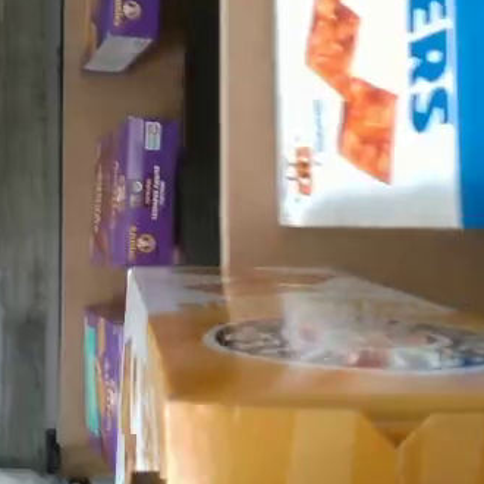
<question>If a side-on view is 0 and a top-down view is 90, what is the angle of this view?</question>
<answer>about 74°</answer>
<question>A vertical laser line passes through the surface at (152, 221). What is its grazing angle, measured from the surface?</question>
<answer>about 90°</answer>
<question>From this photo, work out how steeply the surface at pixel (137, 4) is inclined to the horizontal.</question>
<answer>about 1°</answer>
